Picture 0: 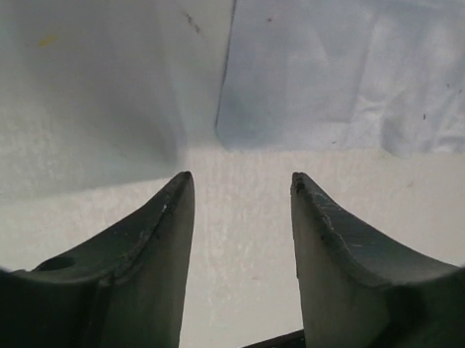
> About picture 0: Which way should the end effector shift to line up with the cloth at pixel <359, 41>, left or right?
right
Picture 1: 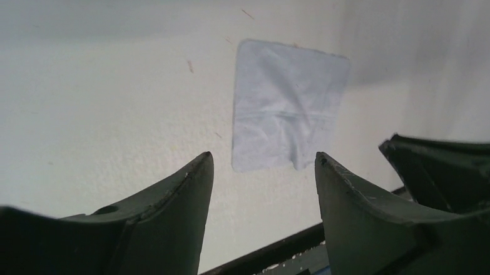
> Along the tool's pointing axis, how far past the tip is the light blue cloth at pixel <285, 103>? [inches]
~4.6 inches
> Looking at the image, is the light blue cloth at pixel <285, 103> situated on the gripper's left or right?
right
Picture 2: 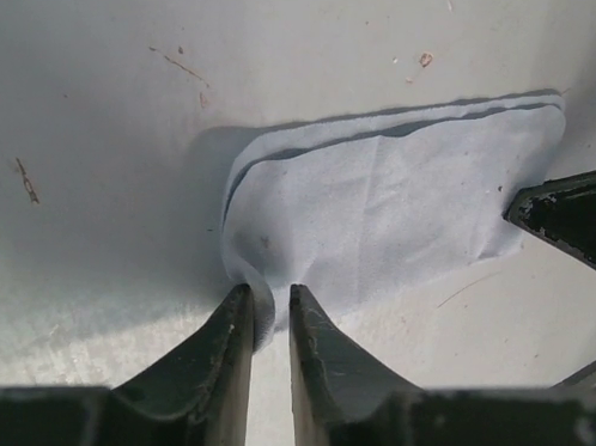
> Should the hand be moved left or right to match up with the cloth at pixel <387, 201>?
right
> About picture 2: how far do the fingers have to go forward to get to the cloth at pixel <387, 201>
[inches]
~1.1 inches
